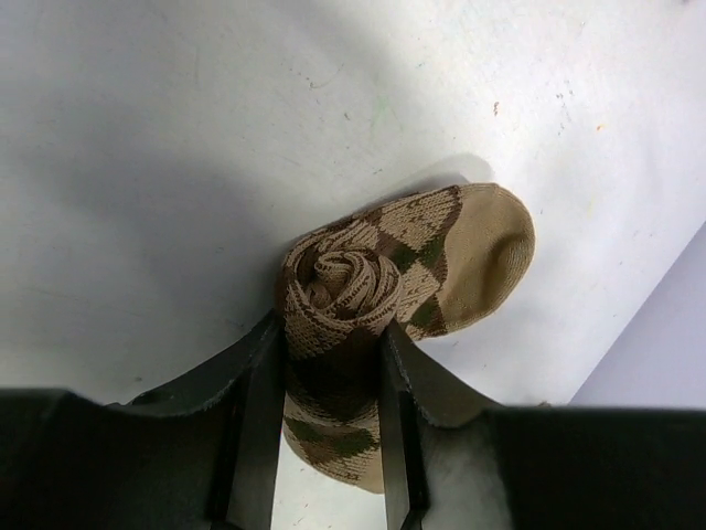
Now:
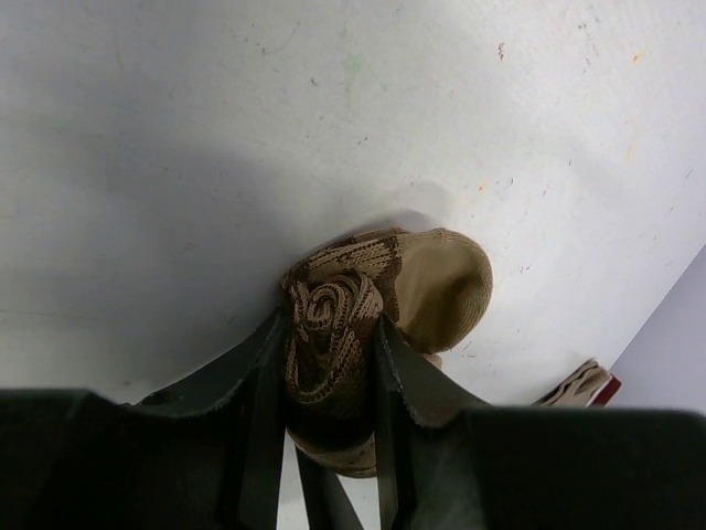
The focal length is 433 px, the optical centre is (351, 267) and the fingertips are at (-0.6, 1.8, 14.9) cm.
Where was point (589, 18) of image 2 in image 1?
[565, 90]
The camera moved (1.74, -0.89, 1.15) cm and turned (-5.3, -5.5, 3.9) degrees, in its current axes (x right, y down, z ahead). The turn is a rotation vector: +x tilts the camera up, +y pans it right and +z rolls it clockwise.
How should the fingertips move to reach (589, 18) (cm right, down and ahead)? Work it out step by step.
In image 1: (565, 90)
Lens distortion: small
With the camera's turn undone = (565, 90) rotated by (5.3, 5.5, -3.9) degrees = (616, 12)
Disparity in x = 616 - 589 = 27 px
Pixels from centre = 616 - 351 = 265 px
Depth = (focal length * move right - pixels from centre * move ahead) / disparity = (433 * 1.74 - 265 * 1.15) / 27 = (753.42 - 304.75) / 27 = 448.67 / 27 = 16.6 cm
Right of the camera: about 9.3 cm
Down from the camera: about -9.7 cm
From the fingertips = (right, down, depth) - fingertips = (9.3, -9.7, 16.6) - (-0.6, 1.8, 14.9) = (9.9, -11.5, 1.7) cm
Between the fingers? no
